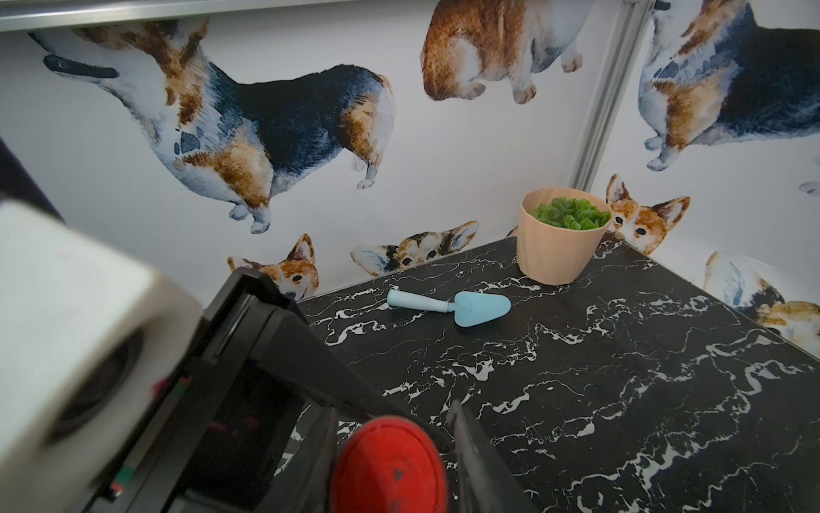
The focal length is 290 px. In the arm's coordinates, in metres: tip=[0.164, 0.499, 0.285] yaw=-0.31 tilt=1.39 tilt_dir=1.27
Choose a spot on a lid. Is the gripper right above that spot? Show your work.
Lid: at (388, 467)
Spot straight below the gripper: (400, 423)
Error right in the picture ≈ -0.002 m
Error up in the picture ≈ -0.015 m
Picture right, in the arm's axes = (cos(yaw), sin(yaw)) = (cos(-0.31), sin(-0.31)) = (0.952, -0.305)
Picture up, in the arm's axes = (-sin(yaw), cos(yaw)) = (0.305, 0.952)
Move = error right × picture right + error up × picture up = -0.002 × (0.952, -0.305) + (-0.015) × (0.305, 0.952) = (-0.006, -0.014) m
New position = tip + move = (0.164, 0.499) + (-0.006, -0.014) = (0.158, 0.485) m
Distance to move = √((-0.006)² + (-0.014)²) = 0.015 m
Lined up (within 0.02 m)? 0.015 < 0.02, so yes
